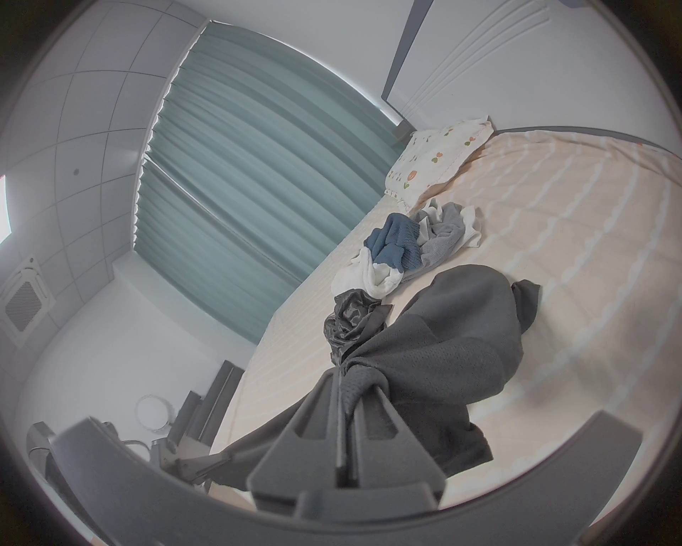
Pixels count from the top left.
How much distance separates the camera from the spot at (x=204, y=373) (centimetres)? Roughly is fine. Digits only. 201
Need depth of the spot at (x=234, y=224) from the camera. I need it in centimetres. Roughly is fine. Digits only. 172
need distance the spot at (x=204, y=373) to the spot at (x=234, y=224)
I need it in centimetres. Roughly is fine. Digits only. 209
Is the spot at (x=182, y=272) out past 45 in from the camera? yes
